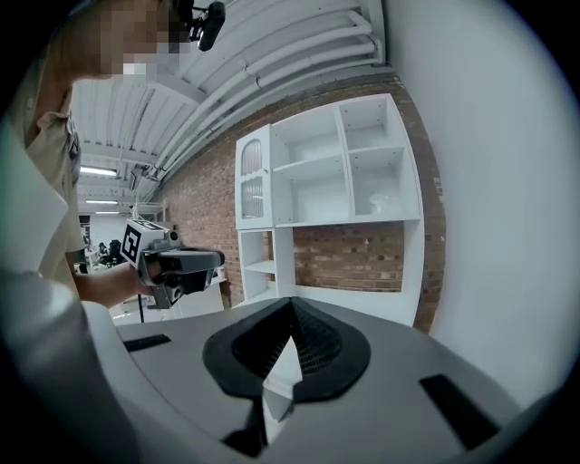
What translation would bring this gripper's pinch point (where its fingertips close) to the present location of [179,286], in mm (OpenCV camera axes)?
(-201, 50, 96)

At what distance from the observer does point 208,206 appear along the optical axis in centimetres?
155.5

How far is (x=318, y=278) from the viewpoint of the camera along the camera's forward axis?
0.973 metres

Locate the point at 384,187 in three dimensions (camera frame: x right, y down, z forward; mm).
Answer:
(539, -257, 683)

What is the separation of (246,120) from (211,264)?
5.735 feet

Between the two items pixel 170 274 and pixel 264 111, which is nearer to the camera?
pixel 170 274

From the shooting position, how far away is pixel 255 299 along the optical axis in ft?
2.918

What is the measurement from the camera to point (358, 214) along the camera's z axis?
0.760m

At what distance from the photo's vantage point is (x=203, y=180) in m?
1.615

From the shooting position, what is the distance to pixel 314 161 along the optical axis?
64.6cm

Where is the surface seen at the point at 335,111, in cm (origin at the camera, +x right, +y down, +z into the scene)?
(23.3, -63.8, 56.6)

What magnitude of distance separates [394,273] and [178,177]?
3.348 m

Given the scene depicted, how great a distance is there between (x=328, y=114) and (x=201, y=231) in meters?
1.881

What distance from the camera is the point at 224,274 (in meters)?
1.400

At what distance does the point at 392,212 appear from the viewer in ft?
1.648

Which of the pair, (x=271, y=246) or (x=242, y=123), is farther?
(x=242, y=123)

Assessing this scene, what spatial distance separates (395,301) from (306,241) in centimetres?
71.0

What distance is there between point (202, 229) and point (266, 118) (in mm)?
1548

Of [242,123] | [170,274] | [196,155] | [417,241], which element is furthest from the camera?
[196,155]

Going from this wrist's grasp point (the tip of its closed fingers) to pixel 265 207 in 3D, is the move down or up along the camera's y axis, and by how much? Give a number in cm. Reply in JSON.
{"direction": "up", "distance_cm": 19.0}

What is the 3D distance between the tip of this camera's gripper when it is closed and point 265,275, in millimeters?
1035

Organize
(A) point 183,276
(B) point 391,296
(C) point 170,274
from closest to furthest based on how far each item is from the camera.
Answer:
(C) point 170,274 → (A) point 183,276 → (B) point 391,296

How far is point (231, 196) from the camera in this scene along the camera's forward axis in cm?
135.4

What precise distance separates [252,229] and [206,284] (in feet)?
1.986

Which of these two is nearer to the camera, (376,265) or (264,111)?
(376,265)

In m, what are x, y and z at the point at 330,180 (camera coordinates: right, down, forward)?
(0.249, -0.326, 0.831)

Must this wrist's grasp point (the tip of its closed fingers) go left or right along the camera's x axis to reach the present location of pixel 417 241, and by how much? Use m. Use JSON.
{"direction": "right", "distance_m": 0.563}
